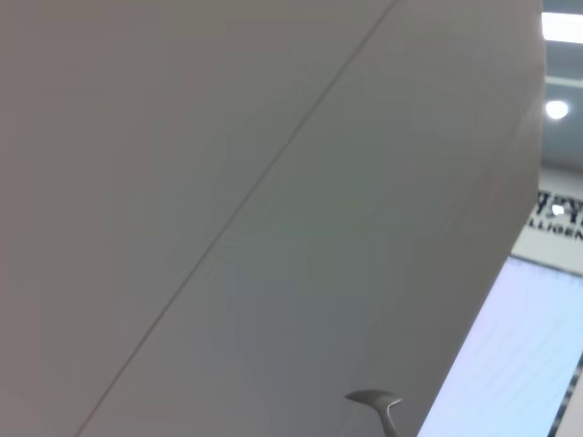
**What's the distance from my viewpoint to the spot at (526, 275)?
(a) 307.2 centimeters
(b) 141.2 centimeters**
b

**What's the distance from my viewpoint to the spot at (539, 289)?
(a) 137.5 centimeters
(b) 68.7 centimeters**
a

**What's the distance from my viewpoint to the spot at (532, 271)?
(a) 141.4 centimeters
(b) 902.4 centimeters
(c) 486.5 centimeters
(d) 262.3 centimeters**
a

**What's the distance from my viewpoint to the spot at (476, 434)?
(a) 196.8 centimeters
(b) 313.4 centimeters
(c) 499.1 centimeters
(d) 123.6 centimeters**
d

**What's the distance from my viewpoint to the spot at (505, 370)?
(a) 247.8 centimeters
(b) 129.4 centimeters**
b

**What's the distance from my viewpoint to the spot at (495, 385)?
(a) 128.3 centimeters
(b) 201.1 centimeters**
a

